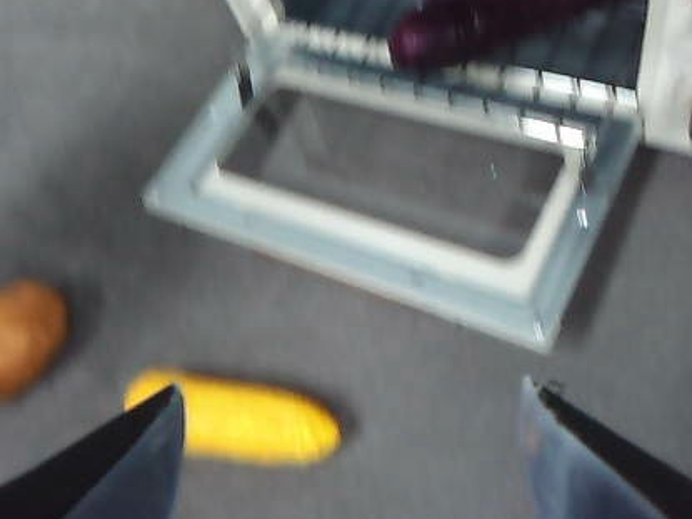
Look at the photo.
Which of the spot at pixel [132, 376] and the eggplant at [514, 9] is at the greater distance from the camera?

the spot at pixel [132, 376]

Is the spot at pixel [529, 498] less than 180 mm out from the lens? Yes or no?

no

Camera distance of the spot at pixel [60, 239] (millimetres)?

575 mm

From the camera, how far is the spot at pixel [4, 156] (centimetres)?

62.8 cm

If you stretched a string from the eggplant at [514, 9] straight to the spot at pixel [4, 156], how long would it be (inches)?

17.0 in

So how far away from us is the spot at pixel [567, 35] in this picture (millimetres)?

439 mm

